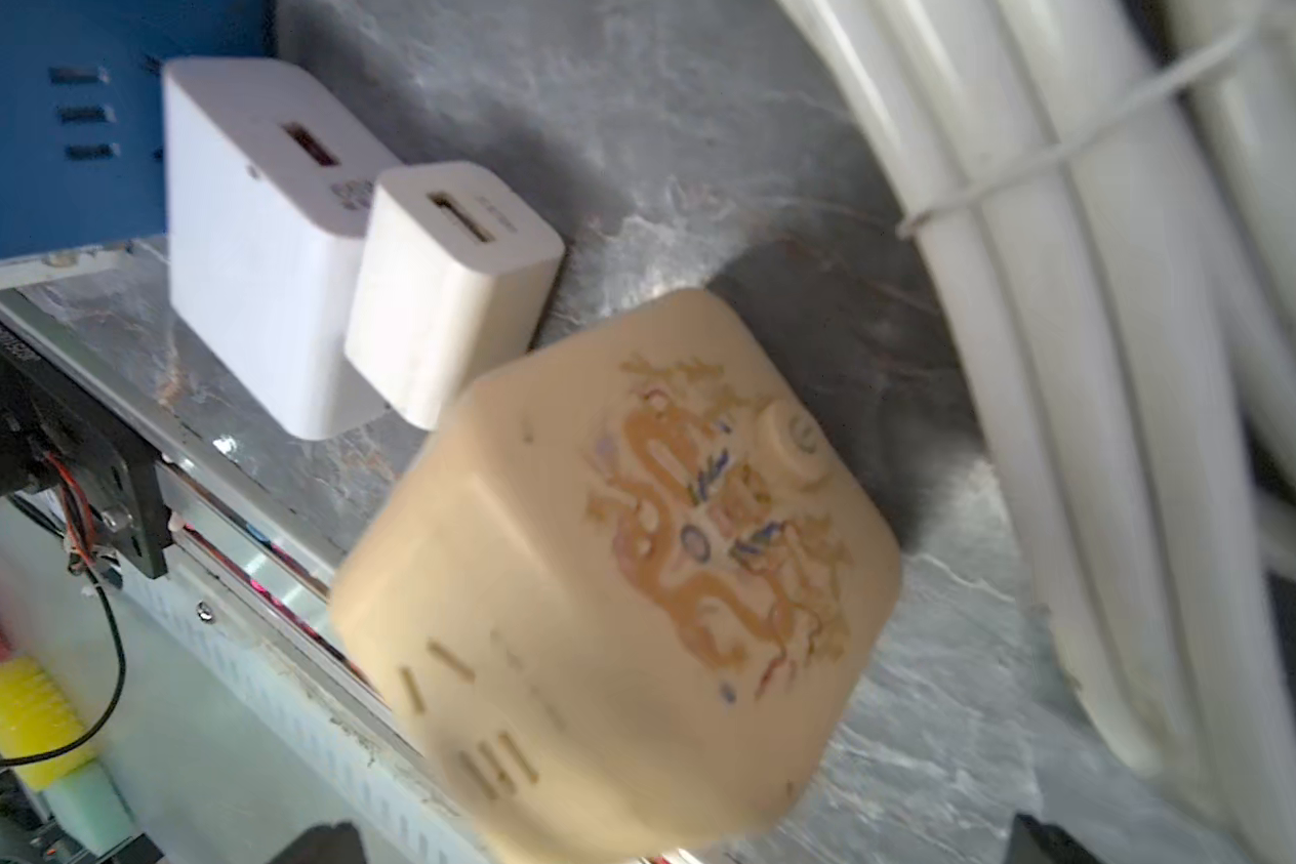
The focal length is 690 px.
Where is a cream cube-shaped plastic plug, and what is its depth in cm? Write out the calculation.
Location: (613, 585)
Edge pixels: (467, 387), (785, 814)
Size in pixels = sqrt((785 - 467)^2 + (814 - 387)^2) = 532 px
Actual size: about 5.5 cm
Depth = focal length * actual size / size in pixels = 690 * 5.5 / 532 = 7.1 cm
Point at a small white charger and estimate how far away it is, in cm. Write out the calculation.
Location: (448, 292)
Edge pixels: (357, 278), (543, 314)
Size in pixels = sqrt((543 - 357)^2 + (314 - 278)^2) = 189 px
Actual size: about 3.1 cm
Depth = focal length * actual size / size in pixels = 690 * 3.1 / 189 = 11.3 cm
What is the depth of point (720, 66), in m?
0.10
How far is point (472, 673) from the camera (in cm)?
8.2
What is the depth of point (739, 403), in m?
0.09
